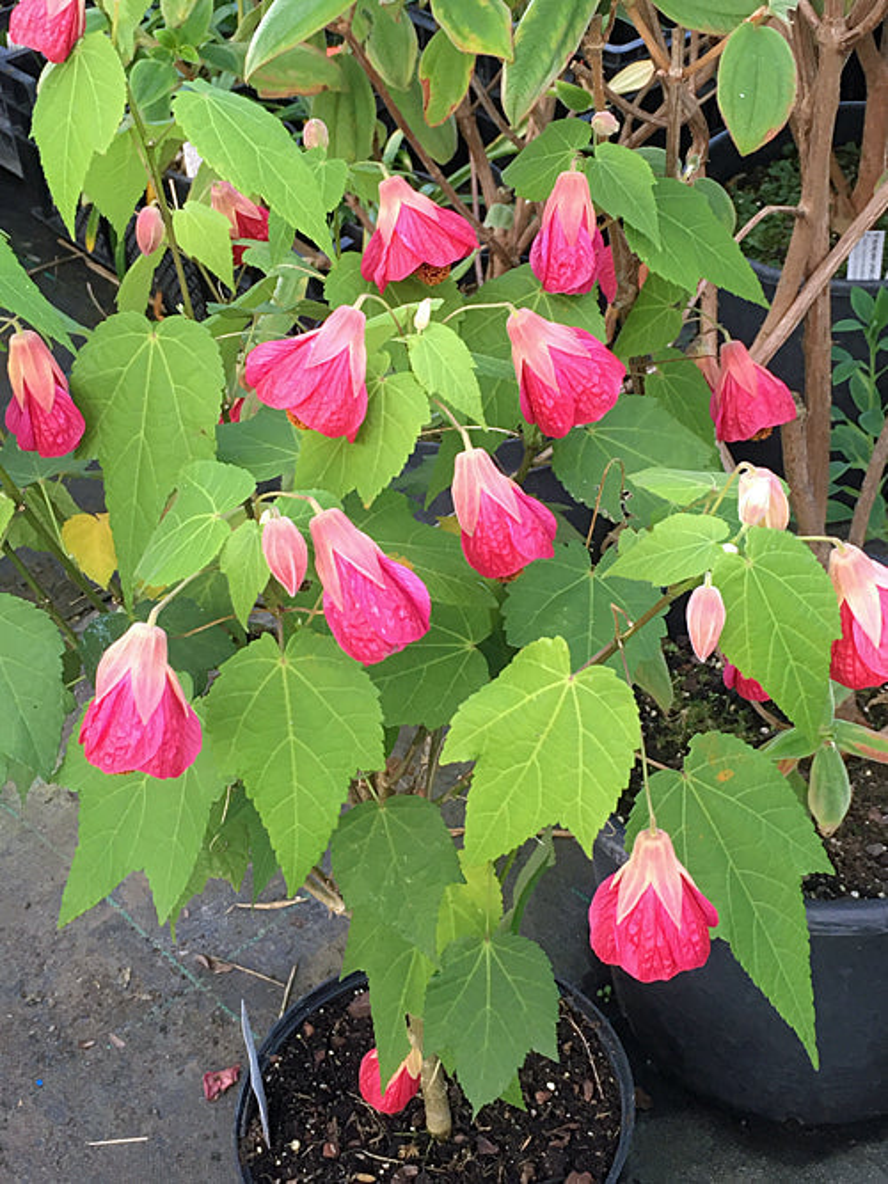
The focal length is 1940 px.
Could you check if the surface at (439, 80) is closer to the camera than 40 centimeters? no
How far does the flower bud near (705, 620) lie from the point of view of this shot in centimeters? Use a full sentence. The flower bud near (705, 620) appears at a camera distance of 64 centimeters.
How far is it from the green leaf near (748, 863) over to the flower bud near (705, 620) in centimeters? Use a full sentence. The distance of the green leaf near (748, 863) from the flower bud near (705, 620) is about 13 centimeters.
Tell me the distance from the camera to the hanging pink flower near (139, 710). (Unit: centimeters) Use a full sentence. The z-distance from the camera to the hanging pink flower near (139, 710) is 65 centimeters.
